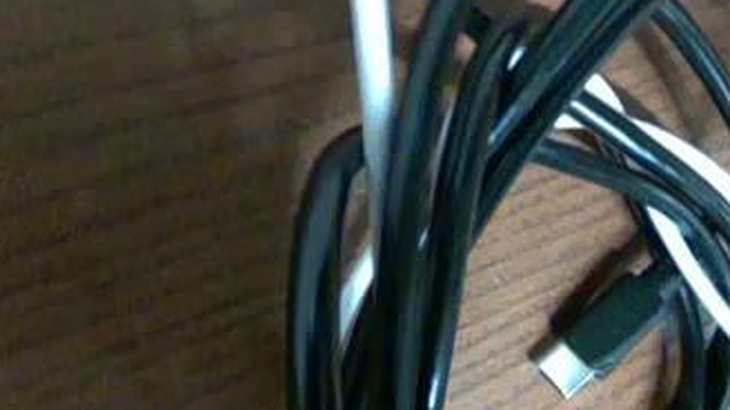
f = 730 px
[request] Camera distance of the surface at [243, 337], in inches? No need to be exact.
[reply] 4 inches
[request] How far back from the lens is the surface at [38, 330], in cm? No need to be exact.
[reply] 10 centimeters
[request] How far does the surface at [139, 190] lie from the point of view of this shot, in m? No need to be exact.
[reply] 0.10 meters
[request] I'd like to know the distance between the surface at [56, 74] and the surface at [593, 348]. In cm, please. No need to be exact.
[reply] 10 centimeters
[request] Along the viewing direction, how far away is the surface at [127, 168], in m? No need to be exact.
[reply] 0.10 meters
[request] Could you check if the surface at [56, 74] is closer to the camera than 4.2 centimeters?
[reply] no
